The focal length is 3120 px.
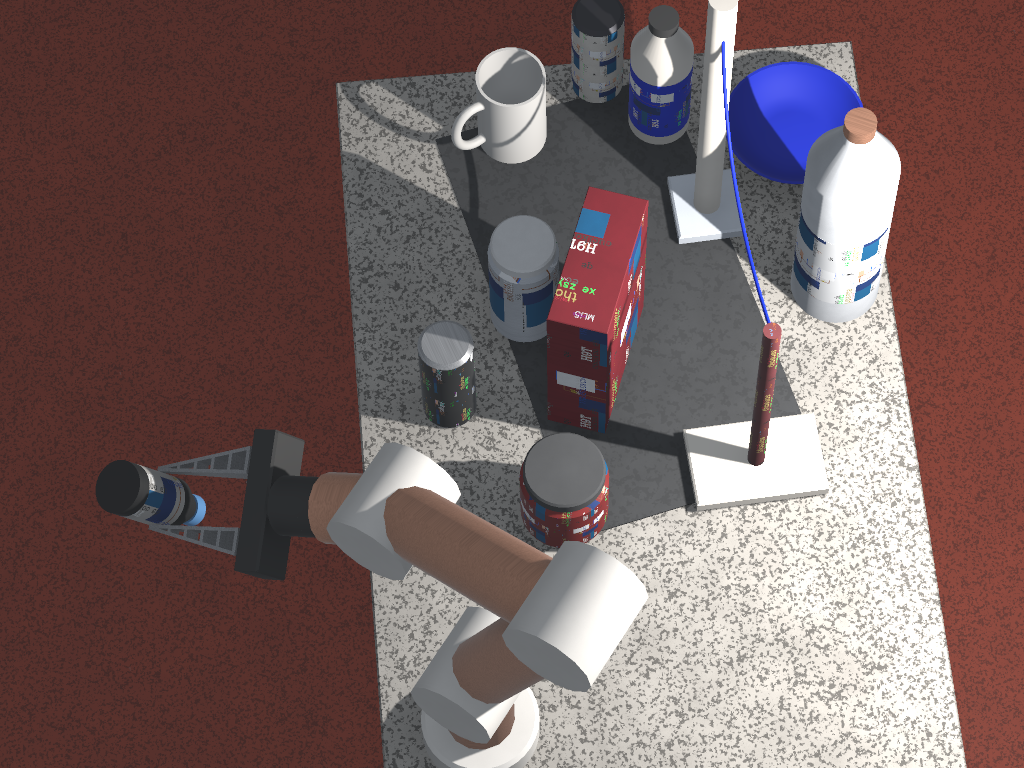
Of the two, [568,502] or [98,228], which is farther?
[98,228]

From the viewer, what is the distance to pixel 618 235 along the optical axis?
2904 mm

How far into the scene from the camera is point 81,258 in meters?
3.936

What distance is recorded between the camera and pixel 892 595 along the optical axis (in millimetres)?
2969

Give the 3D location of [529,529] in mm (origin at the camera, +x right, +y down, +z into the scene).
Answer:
(17, 140, 2989)

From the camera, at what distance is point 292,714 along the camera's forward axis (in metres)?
3.657

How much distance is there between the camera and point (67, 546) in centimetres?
375.8

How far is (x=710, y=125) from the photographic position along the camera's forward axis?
298.8cm

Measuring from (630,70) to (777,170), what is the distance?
0.617 ft

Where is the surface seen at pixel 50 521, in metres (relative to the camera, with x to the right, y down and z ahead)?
(-0.559, 0.166, 3.773)

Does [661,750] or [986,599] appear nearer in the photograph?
[661,750]

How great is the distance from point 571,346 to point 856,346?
1.124 feet

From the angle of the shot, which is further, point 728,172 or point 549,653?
point 728,172

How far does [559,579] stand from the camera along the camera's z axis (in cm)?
250.0

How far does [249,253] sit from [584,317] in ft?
3.759

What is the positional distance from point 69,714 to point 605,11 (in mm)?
1122

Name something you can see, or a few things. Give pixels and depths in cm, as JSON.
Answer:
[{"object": "bowl", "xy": [786, 116], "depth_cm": 320.5}]

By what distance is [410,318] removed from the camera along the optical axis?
3.111 metres
